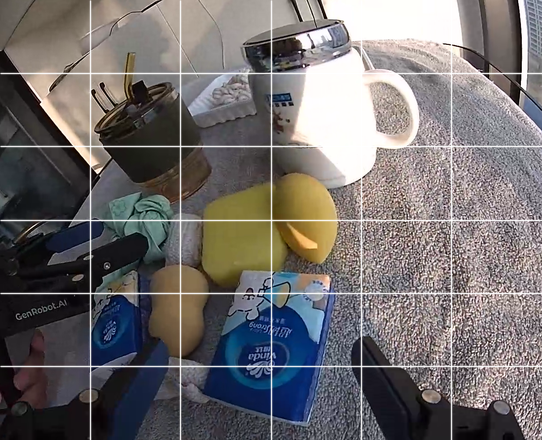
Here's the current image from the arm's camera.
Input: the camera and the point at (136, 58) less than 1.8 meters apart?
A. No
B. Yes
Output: B. Yes
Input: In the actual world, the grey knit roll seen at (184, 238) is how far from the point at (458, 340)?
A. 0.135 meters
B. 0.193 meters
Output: B. 0.193 meters
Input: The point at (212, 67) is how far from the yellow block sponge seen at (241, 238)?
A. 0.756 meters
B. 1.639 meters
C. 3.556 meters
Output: A. 0.756 meters
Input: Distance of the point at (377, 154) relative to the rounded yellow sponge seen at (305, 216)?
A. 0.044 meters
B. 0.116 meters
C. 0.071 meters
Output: B. 0.116 meters
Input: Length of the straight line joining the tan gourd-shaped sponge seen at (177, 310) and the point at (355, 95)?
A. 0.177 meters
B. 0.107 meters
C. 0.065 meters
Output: A. 0.177 meters
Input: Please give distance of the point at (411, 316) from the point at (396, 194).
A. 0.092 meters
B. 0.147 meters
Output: A. 0.092 meters
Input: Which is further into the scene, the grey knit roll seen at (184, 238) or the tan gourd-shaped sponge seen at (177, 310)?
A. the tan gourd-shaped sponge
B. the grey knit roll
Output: B. the grey knit roll
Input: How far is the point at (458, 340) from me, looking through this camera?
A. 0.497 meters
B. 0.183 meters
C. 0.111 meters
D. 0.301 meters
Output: C. 0.111 meters
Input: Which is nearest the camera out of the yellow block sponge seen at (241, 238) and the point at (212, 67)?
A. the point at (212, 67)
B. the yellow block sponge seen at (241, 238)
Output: B. the yellow block sponge seen at (241, 238)
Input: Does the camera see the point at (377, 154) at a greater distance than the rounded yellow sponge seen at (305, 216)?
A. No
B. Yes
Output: B. Yes
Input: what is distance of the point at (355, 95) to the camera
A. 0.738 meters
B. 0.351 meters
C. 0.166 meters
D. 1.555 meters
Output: C. 0.166 meters
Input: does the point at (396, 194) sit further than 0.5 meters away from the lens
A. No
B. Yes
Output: A. No
